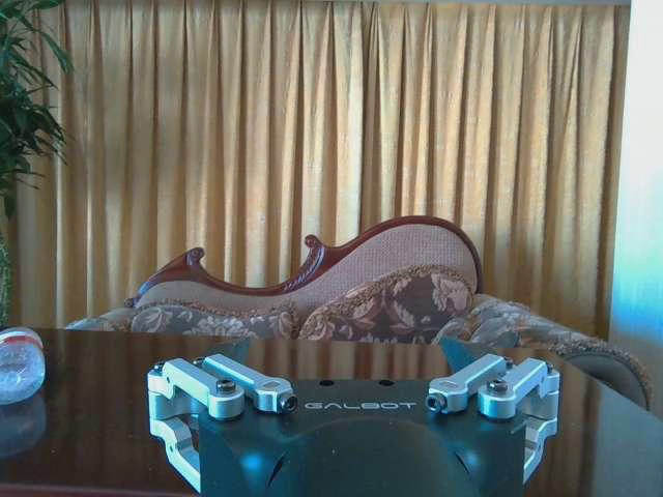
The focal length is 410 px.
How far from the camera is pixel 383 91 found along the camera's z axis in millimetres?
2432

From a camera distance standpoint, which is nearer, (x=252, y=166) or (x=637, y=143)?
(x=637, y=143)

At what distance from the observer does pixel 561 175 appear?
2455 millimetres

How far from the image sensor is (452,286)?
1.66 m

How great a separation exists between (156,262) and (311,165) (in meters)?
1.14

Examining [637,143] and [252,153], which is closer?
[637,143]

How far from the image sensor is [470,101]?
8.027ft

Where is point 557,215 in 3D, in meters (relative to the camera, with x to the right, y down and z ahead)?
(1.410, -0.213, 2.466)

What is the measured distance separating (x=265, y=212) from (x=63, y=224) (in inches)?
49.70

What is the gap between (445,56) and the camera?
2435mm

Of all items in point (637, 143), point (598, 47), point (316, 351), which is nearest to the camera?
point (316, 351)

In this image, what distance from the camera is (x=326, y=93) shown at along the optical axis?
2.42 meters

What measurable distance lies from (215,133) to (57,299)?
143.7cm

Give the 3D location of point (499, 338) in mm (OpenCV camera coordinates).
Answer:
(478, 243, 1120)

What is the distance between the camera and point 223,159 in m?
2.48

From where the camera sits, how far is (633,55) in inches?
77.45

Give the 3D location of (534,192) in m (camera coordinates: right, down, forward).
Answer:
(1.254, -0.356, 2.450)

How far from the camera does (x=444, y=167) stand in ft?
8.10

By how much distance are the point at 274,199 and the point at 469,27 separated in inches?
61.75

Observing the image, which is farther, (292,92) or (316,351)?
(292,92)

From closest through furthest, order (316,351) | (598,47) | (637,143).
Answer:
(316,351), (637,143), (598,47)

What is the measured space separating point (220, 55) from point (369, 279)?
1665 mm

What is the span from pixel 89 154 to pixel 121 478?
2608mm
